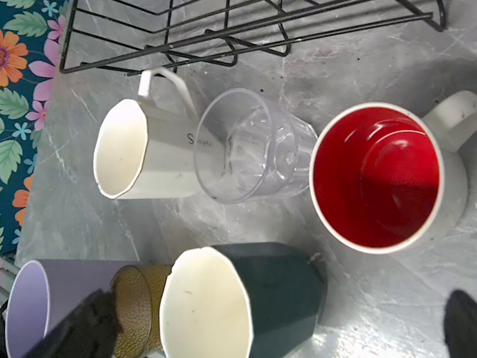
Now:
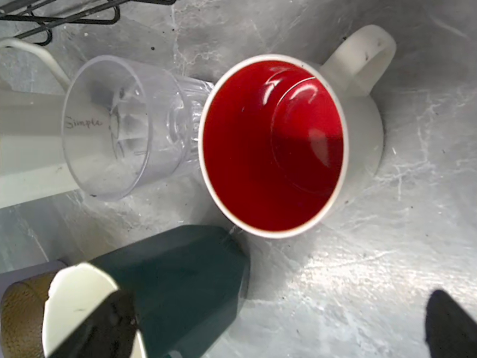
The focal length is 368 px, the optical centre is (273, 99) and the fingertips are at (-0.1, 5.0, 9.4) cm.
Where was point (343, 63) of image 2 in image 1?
[441, 118]
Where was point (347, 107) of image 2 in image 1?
[443, 156]
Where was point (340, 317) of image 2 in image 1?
[411, 357]
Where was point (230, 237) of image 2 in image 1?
[311, 262]
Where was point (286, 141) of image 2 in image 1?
[376, 181]
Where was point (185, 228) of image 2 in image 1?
[275, 244]
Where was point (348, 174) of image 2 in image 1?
[437, 215]
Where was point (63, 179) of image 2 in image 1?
[179, 185]
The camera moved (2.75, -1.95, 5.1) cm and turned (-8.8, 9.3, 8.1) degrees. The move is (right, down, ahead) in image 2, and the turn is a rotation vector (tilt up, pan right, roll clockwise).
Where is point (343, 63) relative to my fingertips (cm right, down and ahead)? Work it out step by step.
In image 1: (441, 118)
Lens distortion: small
With the camera's turn undone = (441, 118) rotated by (8.8, -9.3, -8.1) degrees = (371, 43)
Parallax in x = 371 - 343 = 28 px
Pixels from centre = 371 - 273 = 98 px
Depth = (focal length * move right - pixels from centre * move ahead) / parallax = (368 * 2.75 - 98 * 5.1) / 28 = (1012 - 499.8) / 28 = 512.2 / 28 = 18.3 cm
Right of the camera = (x - centre x) * depth / focal length = (343 - 273) * 18.3 / 368 = 3.5 cm
Down from the camera = (y - centre y) * depth / focal length = (63 - 99) * 18.3 / 368 = -1.8 cm
Offset = (right, down, depth) - fingertips = (3.5, -1.8, 18.3) - (-0.1, 5.0, 9.4) = (3.6, -6.8, 8.9) cm
Between the fingers? no
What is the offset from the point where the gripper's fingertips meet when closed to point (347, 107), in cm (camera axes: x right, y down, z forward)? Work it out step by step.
In image 1: (443, 156)
Lens distortion: small, but non-square pixels can throw off triangulation
Estimated depth: about 17.0 cm
Right of the camera = (x - centre x) * depth / focal length = (347 - 273) * 17.0 / 368 = 3.4 cm
Down from the camera = (y - centre y) * depth / focal length = (107 - 99) * 17.0 / 368 = 0.4 cm
Offset = (right, down, depth) - fingertips = (3.4, 0.4, 17.0) - (-0.1, 5.0, 9.4) = (3.5, -4.6, 7.6) cm
Between the fingers? no
